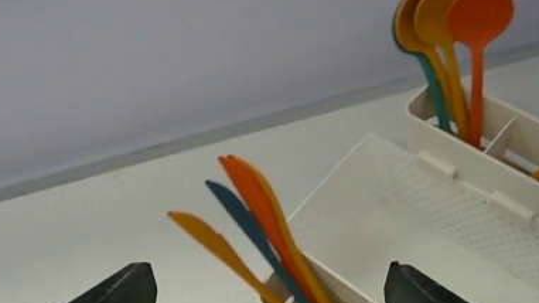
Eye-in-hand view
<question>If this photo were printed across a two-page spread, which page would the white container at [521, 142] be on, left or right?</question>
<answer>Right.</answer>
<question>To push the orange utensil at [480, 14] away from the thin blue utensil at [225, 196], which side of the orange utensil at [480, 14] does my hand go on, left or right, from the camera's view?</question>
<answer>Left.</answer>
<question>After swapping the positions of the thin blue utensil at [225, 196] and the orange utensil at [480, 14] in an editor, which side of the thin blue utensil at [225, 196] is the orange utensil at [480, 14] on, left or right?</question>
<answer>Left.</answer>
